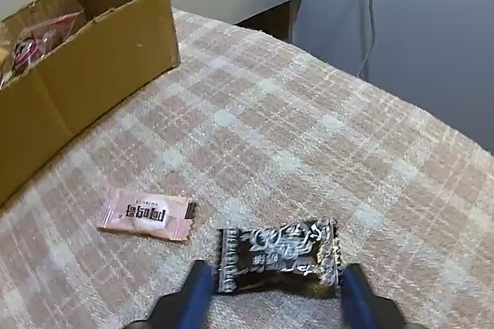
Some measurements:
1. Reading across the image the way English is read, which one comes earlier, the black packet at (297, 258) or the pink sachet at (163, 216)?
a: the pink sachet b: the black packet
a
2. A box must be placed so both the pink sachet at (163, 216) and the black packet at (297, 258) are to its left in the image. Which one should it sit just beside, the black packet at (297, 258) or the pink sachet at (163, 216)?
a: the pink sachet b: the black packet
b
